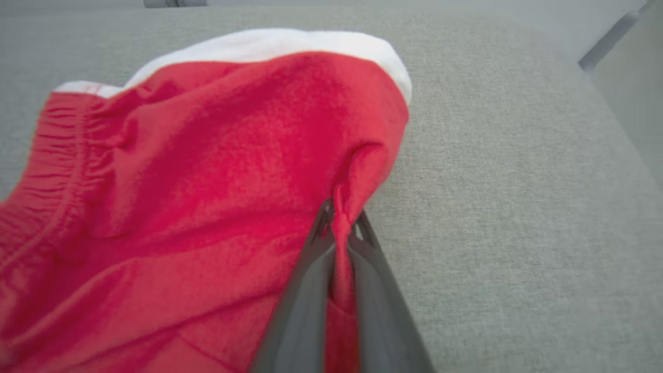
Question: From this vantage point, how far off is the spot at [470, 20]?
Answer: 263 millimeters, roughly.

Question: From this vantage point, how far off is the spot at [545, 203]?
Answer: 165 millimeters, roughly.

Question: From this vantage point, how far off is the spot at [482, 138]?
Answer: 183 millimeters, roughly.

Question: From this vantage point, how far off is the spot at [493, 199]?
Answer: 162 millimeters, roughly.

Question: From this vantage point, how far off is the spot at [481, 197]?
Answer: 162 millimeters, roughly.

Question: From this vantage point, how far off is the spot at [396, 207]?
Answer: 153 millimeters, roughly.

